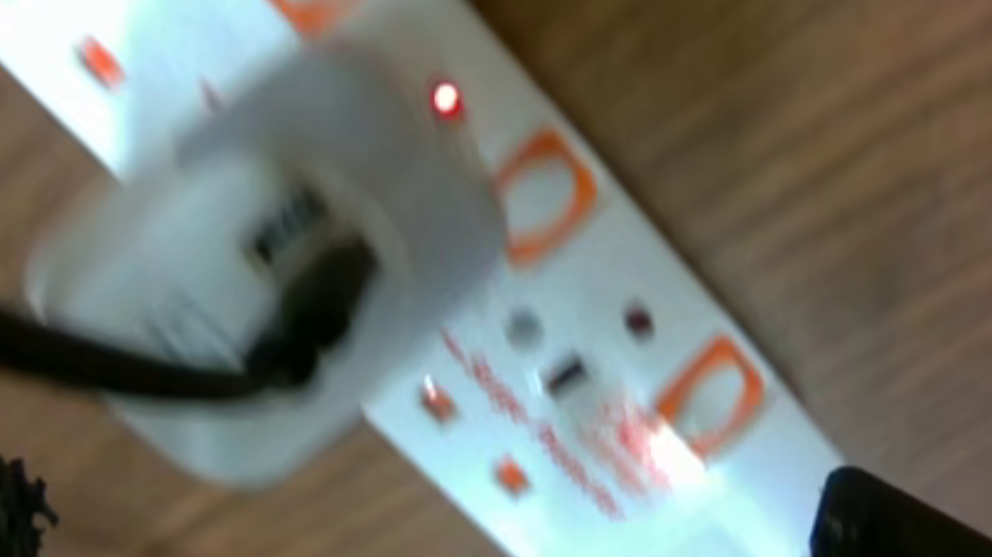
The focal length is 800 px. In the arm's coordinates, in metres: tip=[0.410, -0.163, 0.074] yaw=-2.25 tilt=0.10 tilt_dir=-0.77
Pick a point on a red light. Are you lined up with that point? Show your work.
Red light: at (448, 94)
Where the gripper would land: (430, 316)
Gap right in the picture ≈ 0.003 m
Gap up in the picture ≈ 0.040 m
Picture right, in the arm's axes = (cos(yaw), sin(yaw)) = (cos(-2.25), sin(-2.25)) = (-0.628, -0.778)
Picture up, in the arm's axes = (-sin(yaw), cos(yaw)) = (0.778, -0.628)
Move = gap right * picture right + gap up * picture up = 0.003 * (-0.628, -0.778) + 0.040 * (0.778, -0.628) = (0.029, -0.027) m
Goal = tip + move = (0.410, -0.163) + (0.029, -0.027) = (0.439, -0.190) m
Length of the move = sqrt(0.029^2 + (-0.027)^2) = 0.040 m
Lined up (within 0.02 m)? 0.040 >= 0.02, so no
